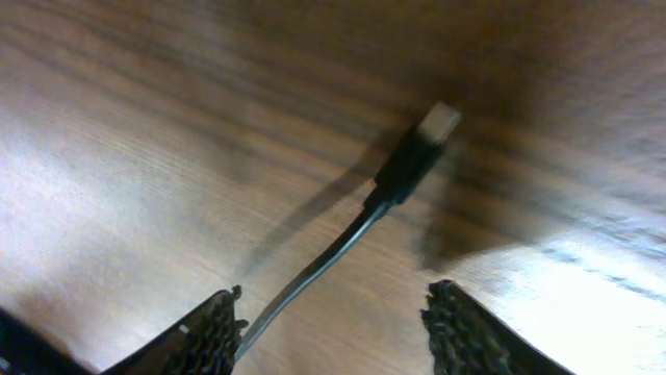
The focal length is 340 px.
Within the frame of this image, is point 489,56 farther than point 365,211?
No

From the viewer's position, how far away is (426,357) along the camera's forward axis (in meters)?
0.12

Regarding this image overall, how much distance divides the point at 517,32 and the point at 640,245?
0.06 meters

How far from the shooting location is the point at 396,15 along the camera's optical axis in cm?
7.9

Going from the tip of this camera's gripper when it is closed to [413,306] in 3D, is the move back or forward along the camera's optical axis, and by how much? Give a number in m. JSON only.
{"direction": "forward", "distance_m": 0.021}

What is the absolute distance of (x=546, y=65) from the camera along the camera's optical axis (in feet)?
0.23

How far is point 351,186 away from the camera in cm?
10.6

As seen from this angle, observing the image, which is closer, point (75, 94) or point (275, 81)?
point (275, 81)

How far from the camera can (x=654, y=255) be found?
7.8 centimetres

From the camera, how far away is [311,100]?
0.323ft

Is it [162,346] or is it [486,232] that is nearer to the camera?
[162,346]

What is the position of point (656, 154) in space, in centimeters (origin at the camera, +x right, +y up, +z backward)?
(6.8, 0.7, -7.0)

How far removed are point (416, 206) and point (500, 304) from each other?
0.04m

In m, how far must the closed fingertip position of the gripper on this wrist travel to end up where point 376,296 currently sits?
0.03

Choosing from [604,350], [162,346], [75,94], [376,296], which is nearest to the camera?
[162,346]

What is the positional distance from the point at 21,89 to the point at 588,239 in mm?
236

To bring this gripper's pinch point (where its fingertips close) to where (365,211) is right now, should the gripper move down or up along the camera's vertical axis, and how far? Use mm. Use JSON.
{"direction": "up", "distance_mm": 27}

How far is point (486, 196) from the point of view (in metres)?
0.09

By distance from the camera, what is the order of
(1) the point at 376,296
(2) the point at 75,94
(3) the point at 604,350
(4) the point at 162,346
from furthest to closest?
(2) the point at 75,94 > (1) the point at 376,296 > (3) the point at 604,350 > (4) the point at 162,346

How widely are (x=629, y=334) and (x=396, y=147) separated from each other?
78mm

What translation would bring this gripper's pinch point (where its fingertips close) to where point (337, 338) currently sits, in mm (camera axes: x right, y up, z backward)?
(3, -29, -46)

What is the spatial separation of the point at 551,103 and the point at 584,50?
0.01 metres

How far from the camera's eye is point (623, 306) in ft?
0.28

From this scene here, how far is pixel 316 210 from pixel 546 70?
7.5cm

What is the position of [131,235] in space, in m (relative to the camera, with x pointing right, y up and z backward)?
(-0.106, -0.026, -0.179)

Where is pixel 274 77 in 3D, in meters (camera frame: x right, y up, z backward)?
(-0.017, 0.032, -0.101)

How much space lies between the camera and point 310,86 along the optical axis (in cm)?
9.7
